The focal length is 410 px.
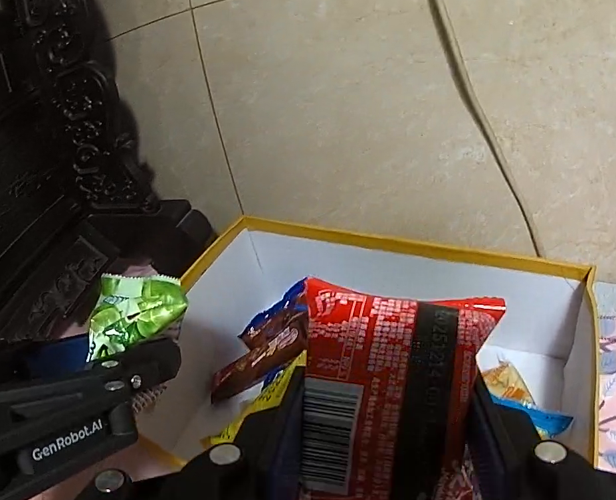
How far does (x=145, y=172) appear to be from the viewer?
21.38 inches

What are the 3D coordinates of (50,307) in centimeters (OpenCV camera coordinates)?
(-32.4, 6.4, 43.1)

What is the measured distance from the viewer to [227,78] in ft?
1.348

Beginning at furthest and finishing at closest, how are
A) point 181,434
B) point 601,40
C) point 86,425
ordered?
point 181,434
point 601,40
point 86,425

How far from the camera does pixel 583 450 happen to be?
17.1cm

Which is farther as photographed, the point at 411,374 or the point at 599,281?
the point at 599,281

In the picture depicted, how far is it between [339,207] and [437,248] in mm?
178

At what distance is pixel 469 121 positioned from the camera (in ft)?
1.139

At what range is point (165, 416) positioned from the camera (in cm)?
32.3

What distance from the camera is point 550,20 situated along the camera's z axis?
259mm

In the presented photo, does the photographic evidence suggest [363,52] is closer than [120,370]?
No

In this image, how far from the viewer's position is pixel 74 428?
0.093 metres

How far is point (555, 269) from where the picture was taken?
263 mm

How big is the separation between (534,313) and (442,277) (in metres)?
0.086

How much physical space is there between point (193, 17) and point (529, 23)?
13.07 inches

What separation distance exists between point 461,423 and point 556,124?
33.0cm

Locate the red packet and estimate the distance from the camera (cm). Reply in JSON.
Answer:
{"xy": [387, 370], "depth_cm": 10.1}

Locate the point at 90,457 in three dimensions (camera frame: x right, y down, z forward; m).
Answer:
(-0.065, 0.056, 0.094)
